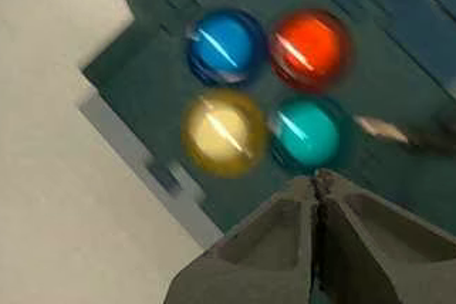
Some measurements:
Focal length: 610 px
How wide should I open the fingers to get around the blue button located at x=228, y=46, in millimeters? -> A grasp on the blue button located at x=228, y=46 requires a jaw opening of about 30 mm.
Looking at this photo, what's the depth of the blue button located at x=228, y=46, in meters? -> Measured from the camera, the blue button located at x=228, y=46 is 0.231 m away.
